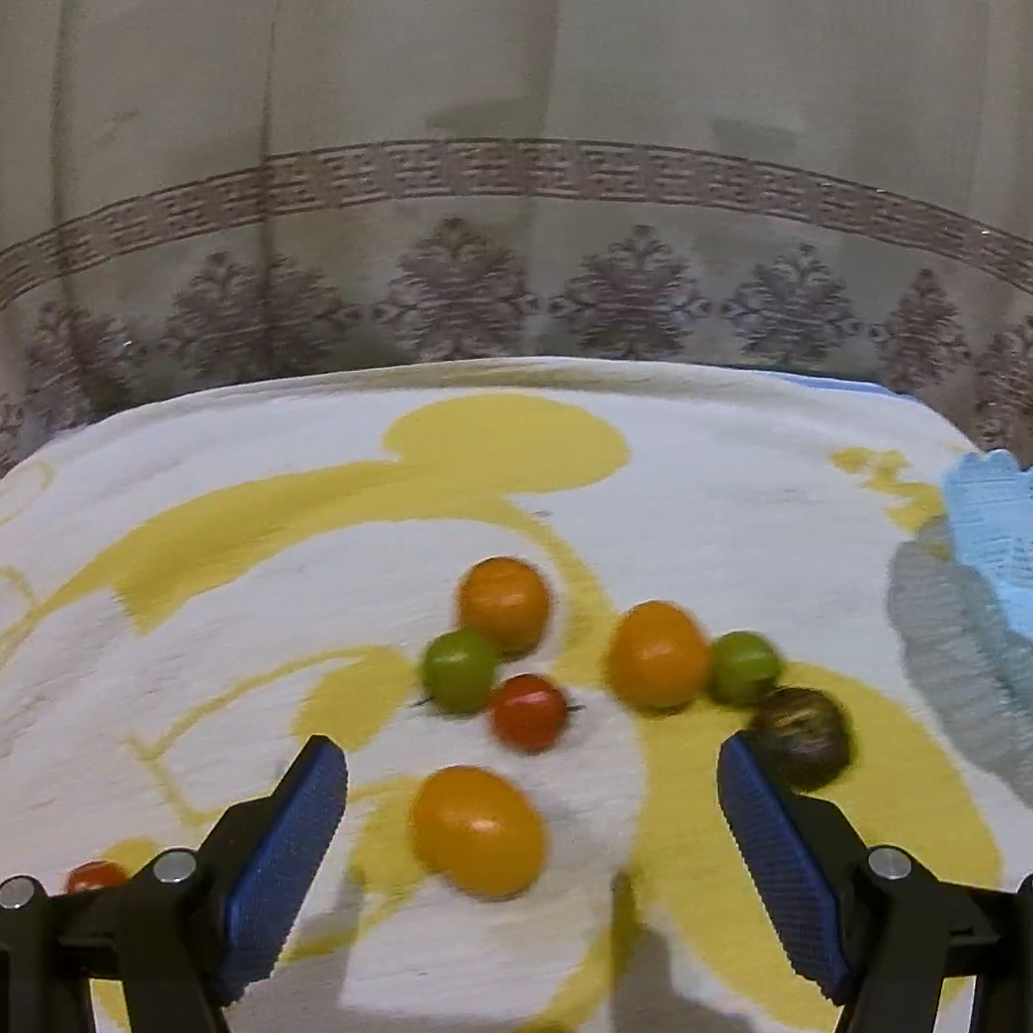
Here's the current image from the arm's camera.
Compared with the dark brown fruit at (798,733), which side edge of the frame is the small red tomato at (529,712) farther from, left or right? Right
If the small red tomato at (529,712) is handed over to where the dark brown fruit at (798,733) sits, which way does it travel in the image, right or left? Right
